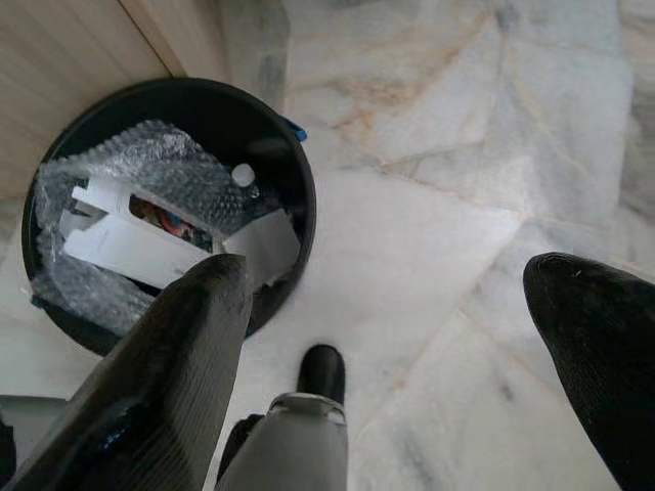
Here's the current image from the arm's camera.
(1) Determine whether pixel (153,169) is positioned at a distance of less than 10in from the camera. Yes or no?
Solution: no
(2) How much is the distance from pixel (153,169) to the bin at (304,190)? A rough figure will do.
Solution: Estimated: 7in.
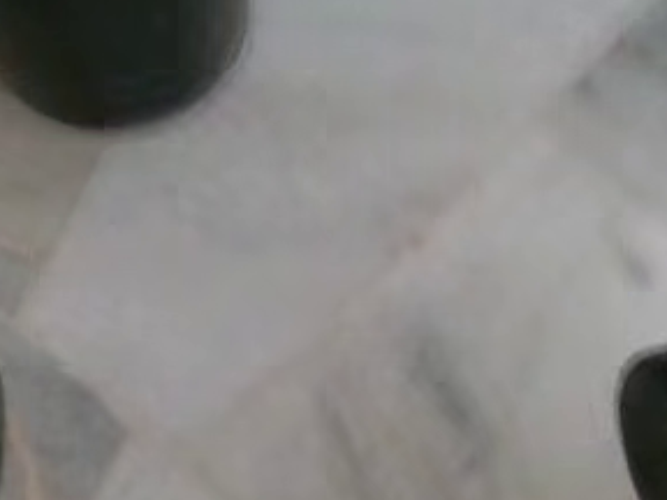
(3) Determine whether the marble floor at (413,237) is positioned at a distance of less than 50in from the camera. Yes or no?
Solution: yes
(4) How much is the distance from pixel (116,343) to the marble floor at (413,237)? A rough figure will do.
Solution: Estimated: 10in.
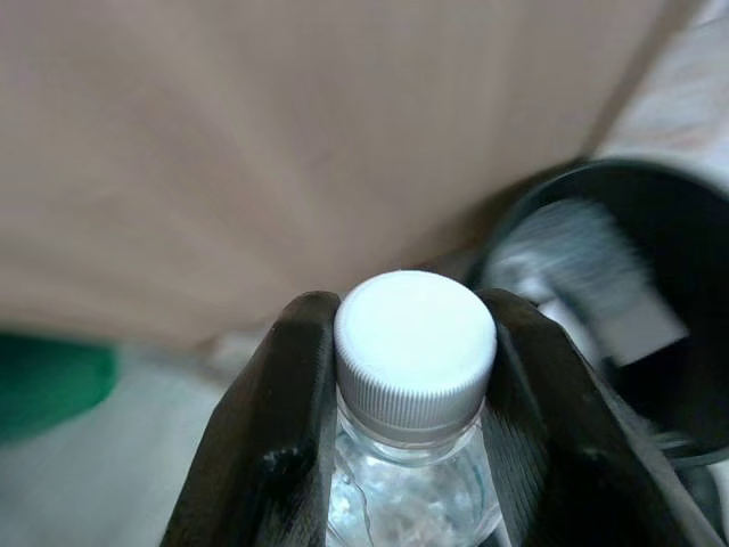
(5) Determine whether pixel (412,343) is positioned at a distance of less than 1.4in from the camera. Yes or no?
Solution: no
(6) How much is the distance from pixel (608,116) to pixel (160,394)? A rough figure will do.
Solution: Estimated: 32in.
